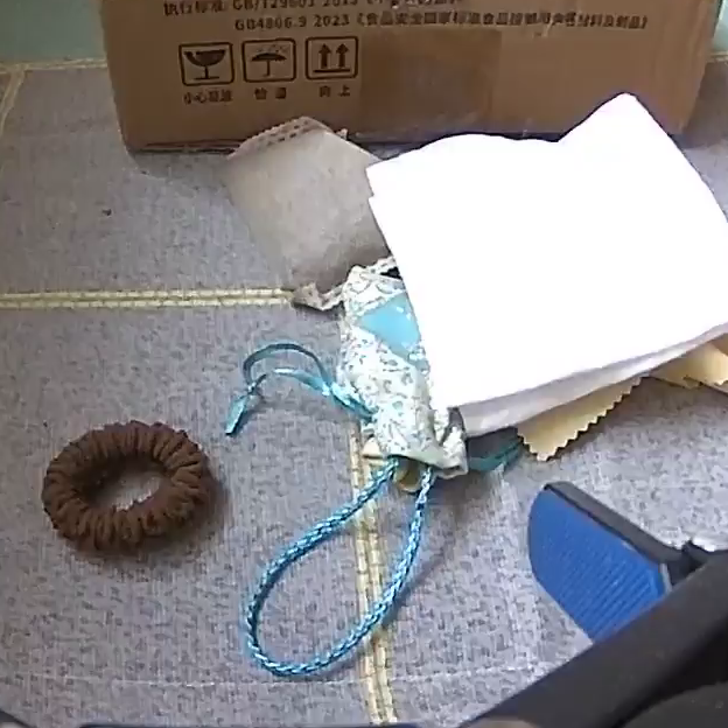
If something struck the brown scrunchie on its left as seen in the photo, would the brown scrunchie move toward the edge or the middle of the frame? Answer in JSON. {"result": "the middle"}
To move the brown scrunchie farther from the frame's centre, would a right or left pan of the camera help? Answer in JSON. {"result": "right"}
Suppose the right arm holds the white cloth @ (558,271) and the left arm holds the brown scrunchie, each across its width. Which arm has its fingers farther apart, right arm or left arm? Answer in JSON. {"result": "right arm"}
